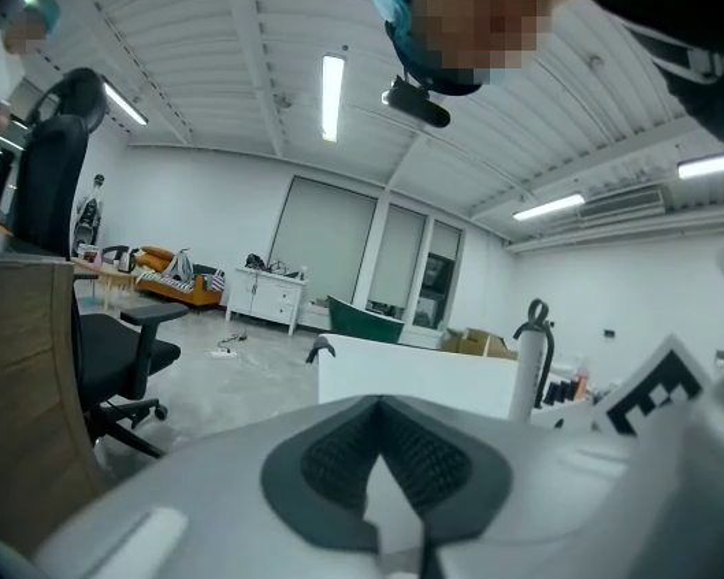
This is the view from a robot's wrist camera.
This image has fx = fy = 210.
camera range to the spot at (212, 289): 2.49 m
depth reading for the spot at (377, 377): 0.87 m
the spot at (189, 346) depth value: 1.45 m
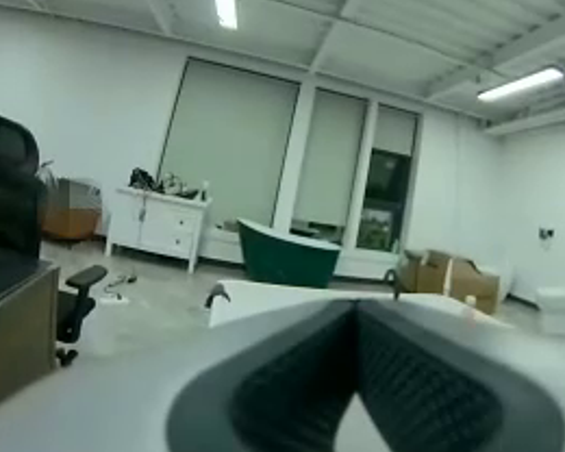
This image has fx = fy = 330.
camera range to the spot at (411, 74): 3.55 m
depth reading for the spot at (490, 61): 2.54 m
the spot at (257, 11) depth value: 2.83 m
